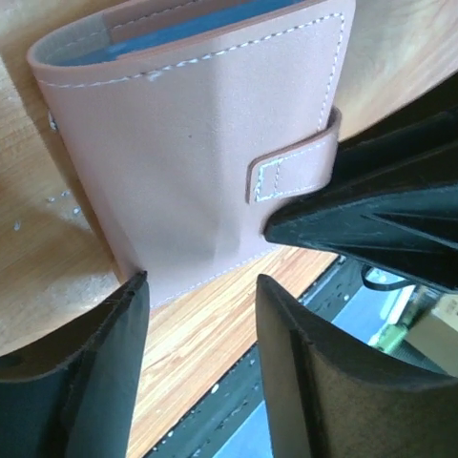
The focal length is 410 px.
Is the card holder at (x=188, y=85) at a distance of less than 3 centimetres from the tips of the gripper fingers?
No
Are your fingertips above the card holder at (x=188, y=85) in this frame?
No
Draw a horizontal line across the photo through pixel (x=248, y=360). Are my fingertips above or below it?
Above
